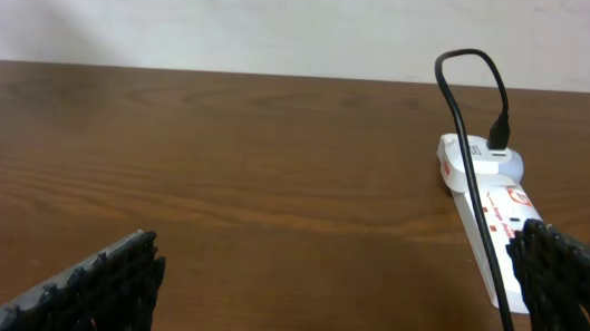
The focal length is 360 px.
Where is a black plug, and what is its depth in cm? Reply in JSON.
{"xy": [499, 137], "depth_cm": 33.7}
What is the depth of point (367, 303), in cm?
26.0
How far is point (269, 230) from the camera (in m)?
0.318
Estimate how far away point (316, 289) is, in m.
0.269
